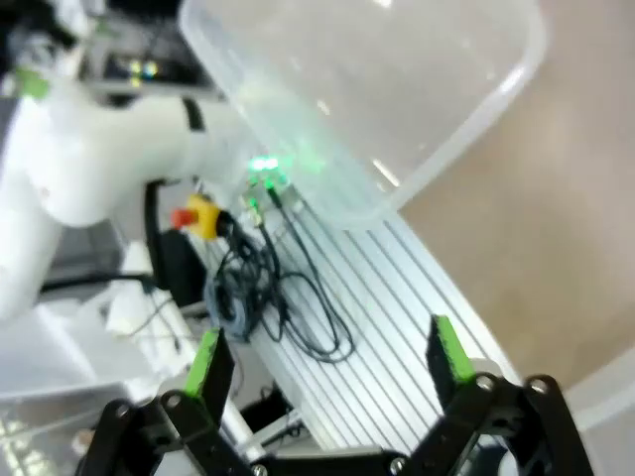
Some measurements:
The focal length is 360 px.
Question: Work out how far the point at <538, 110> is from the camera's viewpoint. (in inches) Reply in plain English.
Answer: Seen from the camera, the point at <538, 110> lies at a depth of 9.6 in.

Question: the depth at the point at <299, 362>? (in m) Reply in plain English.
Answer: The point at <299, 362> appears at a camera distance of 0.449 m.

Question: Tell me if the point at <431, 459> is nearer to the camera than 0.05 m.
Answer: no

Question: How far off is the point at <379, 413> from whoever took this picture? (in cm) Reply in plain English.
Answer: The range from the camera to the point at <379, 413> is 37.7 cm.

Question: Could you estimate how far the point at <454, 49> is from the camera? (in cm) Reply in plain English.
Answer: The point at <454, 49> lies at roughly 26.5 cm from the camera.

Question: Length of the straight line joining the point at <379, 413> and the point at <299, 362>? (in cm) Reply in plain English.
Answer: Going straight from the point at <379, 413> to the point at <299, 362> covers 12.6 cm.

